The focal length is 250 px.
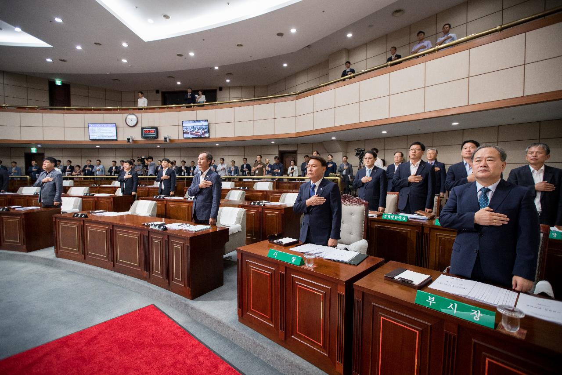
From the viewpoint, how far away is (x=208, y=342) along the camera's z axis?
2.21 metres

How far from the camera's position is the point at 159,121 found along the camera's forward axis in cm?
1047

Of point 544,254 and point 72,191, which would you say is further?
point 72,191

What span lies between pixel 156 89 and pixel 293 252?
14756mm

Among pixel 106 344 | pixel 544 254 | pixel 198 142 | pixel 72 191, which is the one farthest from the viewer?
pixel 198 142

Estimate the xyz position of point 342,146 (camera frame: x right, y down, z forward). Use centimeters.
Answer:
(227, -151, 923)

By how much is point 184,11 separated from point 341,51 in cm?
548

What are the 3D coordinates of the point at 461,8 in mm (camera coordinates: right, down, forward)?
(4962, -4932, 6863)

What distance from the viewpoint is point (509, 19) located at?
616cm

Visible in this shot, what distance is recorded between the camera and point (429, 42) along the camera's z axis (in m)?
6.79

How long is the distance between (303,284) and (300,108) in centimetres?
745

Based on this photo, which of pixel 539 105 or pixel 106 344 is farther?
pixel 539 105

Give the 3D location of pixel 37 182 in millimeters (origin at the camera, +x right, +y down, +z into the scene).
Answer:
(-4720, -93, 4824)

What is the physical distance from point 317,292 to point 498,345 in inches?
35.7

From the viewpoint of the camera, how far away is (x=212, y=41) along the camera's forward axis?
8.48m

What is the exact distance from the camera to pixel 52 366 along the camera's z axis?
1904 millimetres

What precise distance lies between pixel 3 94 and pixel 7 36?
3.92 m

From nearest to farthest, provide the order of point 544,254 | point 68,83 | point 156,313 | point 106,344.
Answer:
point 544,254, point 106,344, point 156,313, point 68,83

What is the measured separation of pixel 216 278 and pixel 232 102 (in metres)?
7.99

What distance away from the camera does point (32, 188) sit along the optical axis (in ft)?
23.9

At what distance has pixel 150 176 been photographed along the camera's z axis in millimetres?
9258

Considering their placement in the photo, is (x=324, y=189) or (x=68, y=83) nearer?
(x=324, y=189)

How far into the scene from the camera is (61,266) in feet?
13.0
